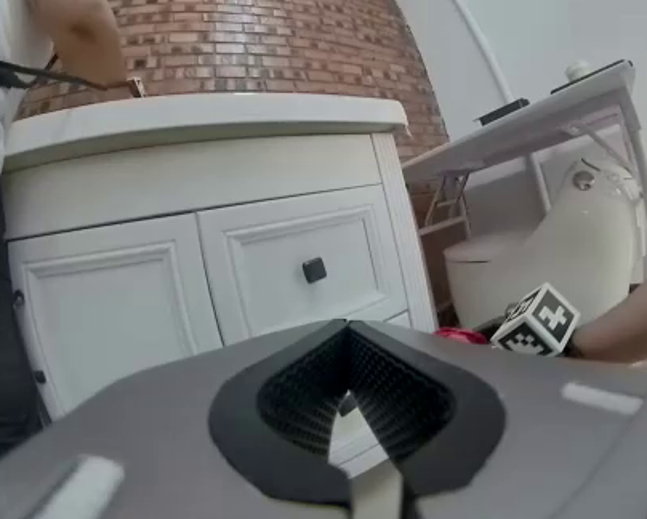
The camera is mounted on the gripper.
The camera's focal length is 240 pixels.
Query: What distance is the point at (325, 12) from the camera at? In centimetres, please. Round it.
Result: Roughly 80 cm.
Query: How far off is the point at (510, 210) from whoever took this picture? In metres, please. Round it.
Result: Roughly 0.96 m.
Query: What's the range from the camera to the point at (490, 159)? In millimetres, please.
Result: Roughly 761 mm.
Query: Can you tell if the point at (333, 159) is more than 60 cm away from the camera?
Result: No.
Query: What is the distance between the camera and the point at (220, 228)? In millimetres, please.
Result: Roughly 309 mm.
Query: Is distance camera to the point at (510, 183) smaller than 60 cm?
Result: No.
